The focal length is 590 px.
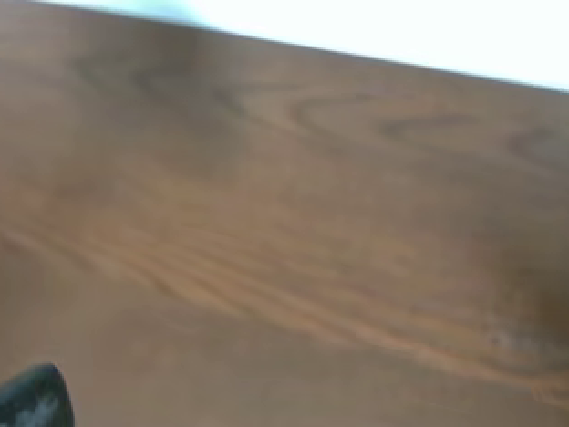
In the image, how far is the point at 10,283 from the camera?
23.01 inches

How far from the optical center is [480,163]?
59.3 cm

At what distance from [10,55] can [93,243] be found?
332mm

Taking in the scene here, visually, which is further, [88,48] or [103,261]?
[88,48]

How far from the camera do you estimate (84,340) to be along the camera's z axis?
0.541m

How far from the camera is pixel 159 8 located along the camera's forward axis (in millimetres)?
774

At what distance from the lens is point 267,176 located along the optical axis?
617mm

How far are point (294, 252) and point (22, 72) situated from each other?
437mm

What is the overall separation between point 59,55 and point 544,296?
635 millimetres

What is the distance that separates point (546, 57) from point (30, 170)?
1.857 ft

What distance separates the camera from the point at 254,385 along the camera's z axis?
495mm

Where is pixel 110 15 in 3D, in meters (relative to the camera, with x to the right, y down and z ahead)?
(-0.228, -0.262, 0.805)

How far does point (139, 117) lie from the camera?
689 mm

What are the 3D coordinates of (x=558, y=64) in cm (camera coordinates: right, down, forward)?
(29.6, -16.0, 60.7)

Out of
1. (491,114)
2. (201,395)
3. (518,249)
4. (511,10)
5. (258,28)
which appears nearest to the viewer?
(201,395)

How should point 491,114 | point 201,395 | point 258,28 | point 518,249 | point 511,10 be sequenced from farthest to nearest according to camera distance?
point 258,28 > point 491,114 > point 511,10 > point 518,249 > point 201,395

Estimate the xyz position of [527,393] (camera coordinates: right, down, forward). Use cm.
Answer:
(19.5, 14.4, 45.9)

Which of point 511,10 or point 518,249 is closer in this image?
point 518,249

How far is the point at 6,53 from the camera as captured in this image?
0.784 m

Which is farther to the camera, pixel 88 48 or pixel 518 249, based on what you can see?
pixel 88 48

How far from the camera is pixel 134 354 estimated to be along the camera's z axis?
52.7 cm

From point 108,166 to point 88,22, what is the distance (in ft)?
0.845

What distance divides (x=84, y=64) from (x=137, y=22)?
0.092 m
